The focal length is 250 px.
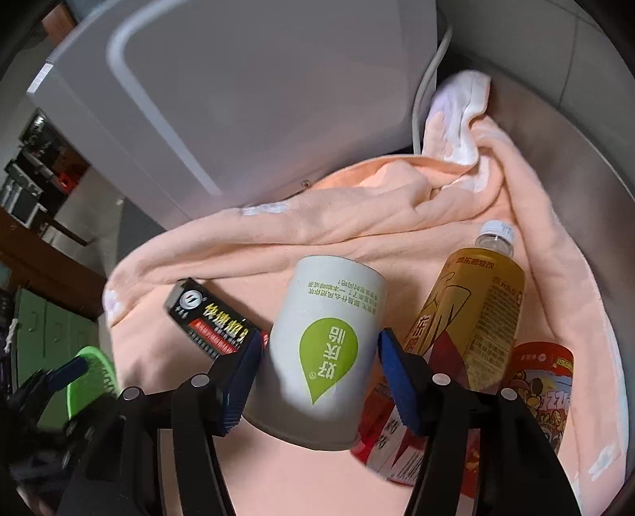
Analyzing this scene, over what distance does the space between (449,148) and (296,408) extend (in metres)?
0.249

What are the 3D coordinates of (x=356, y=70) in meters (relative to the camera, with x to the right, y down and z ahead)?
(0.029, -0.145, 0.148)

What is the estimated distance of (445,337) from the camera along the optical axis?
0.351ft

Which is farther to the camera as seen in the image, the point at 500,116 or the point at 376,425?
the point at 500,116

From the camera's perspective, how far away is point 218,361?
8.3cm

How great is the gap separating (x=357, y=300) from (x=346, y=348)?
0.022 m

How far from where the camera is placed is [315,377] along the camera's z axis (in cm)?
8.9

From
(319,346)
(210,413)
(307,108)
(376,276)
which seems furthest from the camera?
(307,108)

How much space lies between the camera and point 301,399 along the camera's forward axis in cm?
8.5

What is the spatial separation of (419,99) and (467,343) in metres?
0.215

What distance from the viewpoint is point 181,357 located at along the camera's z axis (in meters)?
0.197

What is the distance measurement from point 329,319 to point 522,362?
0.122 metres

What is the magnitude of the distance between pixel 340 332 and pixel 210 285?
0.169 meters

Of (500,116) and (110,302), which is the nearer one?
(500,116)

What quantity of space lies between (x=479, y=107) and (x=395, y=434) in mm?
276

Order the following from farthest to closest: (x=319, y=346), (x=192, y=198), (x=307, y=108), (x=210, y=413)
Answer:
(x=192, y=198) → (x=307, y=108) → (x=319, y=346) → (x=210, y=413)

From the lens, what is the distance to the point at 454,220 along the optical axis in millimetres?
183

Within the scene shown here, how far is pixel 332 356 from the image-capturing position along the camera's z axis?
0.094m

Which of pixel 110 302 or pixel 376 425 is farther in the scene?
pixel 110 302

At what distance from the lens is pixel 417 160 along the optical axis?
0.205 metres

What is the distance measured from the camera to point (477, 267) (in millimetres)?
120

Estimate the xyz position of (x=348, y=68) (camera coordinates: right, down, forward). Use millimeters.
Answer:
(23, -144, 145)

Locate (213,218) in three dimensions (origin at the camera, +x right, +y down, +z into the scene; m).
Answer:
(-0.087, -0.034, 0.193)
